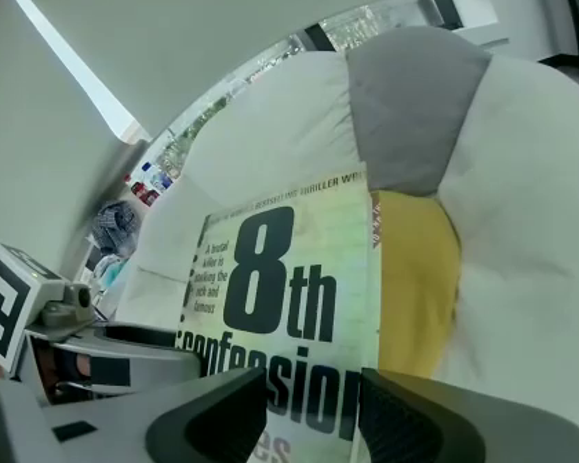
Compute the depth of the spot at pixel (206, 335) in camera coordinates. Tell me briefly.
Roughly 5.1 in from the viewpoint.

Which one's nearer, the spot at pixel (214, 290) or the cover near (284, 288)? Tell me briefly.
The closer one is the cover near (284, 288).

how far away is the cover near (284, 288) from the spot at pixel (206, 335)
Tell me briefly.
roughly 2.8 in

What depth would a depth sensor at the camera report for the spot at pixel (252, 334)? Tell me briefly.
Its depth is about 4.4 in.

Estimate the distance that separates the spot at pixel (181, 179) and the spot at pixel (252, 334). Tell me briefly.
Looks like 19.7 in.

